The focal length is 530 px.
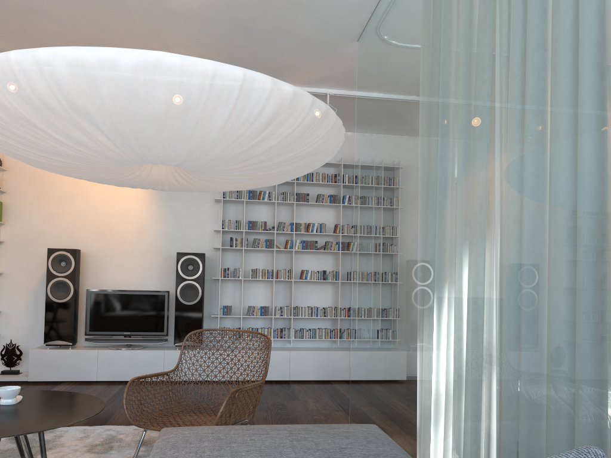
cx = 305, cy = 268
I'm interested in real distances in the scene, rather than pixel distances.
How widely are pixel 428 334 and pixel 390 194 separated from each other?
92cm

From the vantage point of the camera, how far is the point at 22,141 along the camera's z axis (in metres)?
1.75

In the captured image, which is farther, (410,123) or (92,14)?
(92,14)

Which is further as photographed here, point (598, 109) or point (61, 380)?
point (61, 380)

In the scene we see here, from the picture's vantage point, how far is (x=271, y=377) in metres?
5.49

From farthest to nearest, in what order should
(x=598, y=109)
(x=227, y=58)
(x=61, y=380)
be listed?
(x=61, y=380), (x=227, y=58), (x=598, y=109)

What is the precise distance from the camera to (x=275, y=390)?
5100 millimetres

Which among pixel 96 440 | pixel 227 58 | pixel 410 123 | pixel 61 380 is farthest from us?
pixel 61 380

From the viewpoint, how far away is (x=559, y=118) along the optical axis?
1443mm

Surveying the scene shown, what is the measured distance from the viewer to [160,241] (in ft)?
18.7

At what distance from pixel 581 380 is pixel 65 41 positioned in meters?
4.08

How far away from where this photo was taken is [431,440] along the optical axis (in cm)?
226

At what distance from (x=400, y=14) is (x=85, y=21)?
2187 millimetres

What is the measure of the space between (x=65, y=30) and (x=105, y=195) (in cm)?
215

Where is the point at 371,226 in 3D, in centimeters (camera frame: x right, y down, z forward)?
(41, -26, 329)

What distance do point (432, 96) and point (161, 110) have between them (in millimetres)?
1329

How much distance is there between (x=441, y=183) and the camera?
87.8 inches

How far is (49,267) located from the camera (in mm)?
5228

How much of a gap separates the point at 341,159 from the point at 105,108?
14.8 ft

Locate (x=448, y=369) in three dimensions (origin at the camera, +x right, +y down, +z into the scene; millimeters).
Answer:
(571, 403, 2108)

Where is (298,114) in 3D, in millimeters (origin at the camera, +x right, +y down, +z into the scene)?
(-22, -496, 1700)

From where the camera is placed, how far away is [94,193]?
5.62 m

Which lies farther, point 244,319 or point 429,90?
point 244,319
